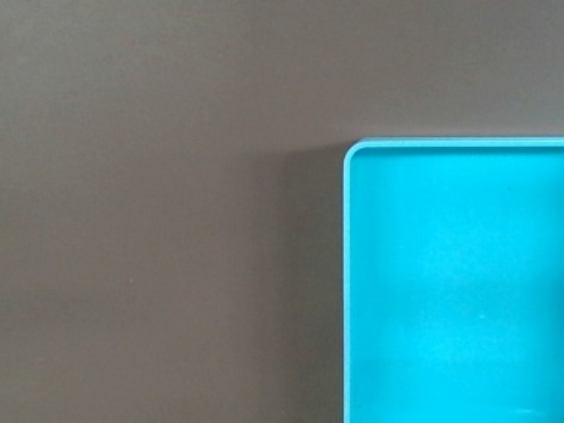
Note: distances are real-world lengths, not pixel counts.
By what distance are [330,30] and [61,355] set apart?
36.6cm

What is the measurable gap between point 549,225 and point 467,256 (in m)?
0.072

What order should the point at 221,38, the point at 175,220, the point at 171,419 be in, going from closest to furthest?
1. the point at 221,38
2. the point at 175,220
3. the point at 171,419

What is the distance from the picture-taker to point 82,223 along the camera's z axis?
523 mm

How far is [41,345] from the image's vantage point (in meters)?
0.549

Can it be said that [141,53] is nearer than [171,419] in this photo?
Yes

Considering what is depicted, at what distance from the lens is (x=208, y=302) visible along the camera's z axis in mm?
529

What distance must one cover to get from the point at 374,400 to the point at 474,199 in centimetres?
20.2

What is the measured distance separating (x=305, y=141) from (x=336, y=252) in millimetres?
97

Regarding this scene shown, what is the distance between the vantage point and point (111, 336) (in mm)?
542

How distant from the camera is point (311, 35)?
0.477 meters

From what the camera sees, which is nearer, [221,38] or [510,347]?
[221,38]

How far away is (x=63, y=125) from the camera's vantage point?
50.6cm

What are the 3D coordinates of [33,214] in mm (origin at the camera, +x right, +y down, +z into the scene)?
(-209, 3, 524)

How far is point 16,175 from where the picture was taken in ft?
1.699

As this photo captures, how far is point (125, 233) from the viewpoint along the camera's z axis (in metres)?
0.522

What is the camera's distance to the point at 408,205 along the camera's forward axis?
0.499m

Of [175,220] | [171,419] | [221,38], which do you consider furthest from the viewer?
[171,419]

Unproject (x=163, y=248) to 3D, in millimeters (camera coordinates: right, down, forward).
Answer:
(-100, 33, 522)

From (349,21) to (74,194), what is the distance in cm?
26.5

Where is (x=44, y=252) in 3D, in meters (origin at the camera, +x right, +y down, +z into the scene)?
(-0.203, 0.036, 0.530)

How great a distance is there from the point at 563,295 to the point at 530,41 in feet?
0.705
